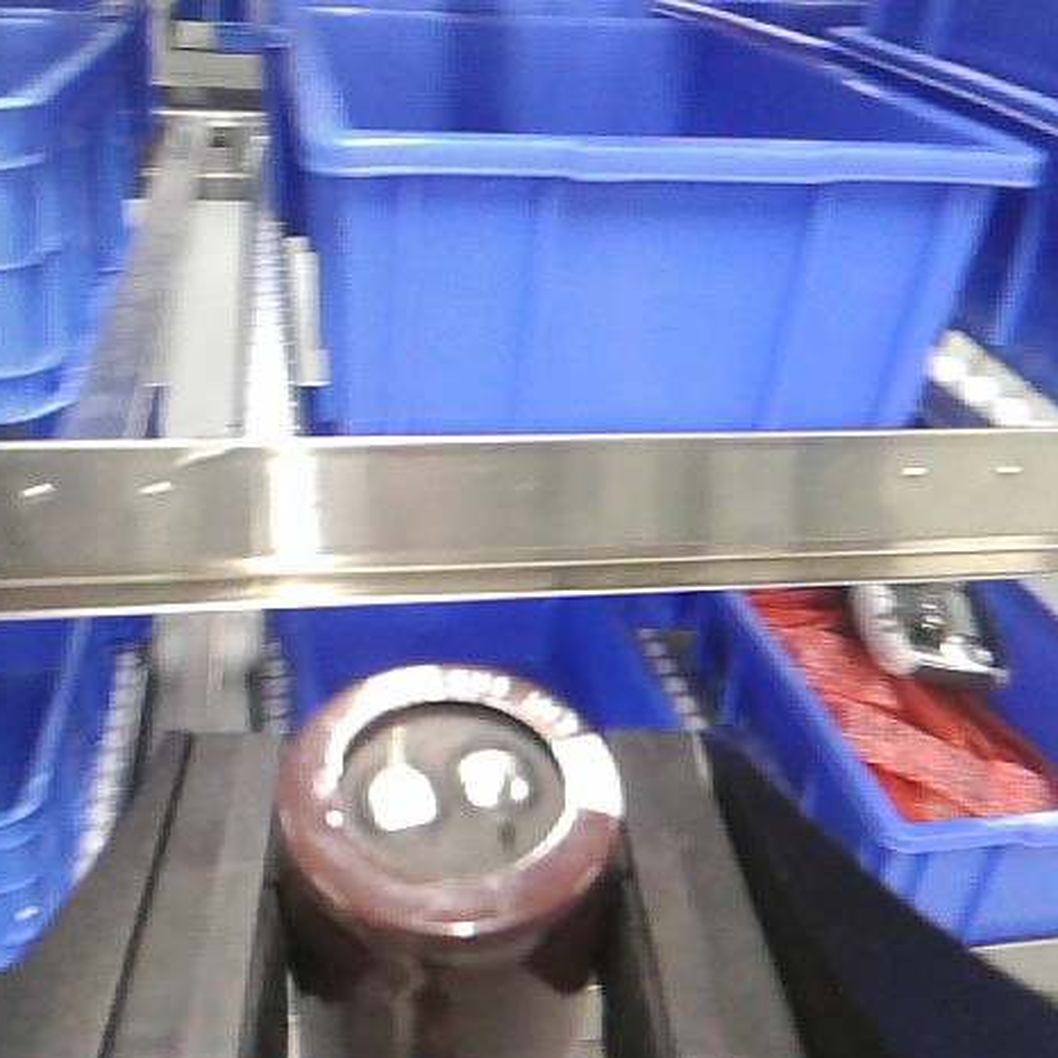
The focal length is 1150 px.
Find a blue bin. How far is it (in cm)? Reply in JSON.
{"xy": [625, 253], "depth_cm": 56.2}
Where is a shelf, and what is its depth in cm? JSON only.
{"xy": [443, 518], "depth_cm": 56.3}
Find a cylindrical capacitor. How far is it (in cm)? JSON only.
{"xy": [448, 829], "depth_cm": 9.1}
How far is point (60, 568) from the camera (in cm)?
55.2
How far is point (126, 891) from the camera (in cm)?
8.6
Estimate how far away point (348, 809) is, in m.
0.093
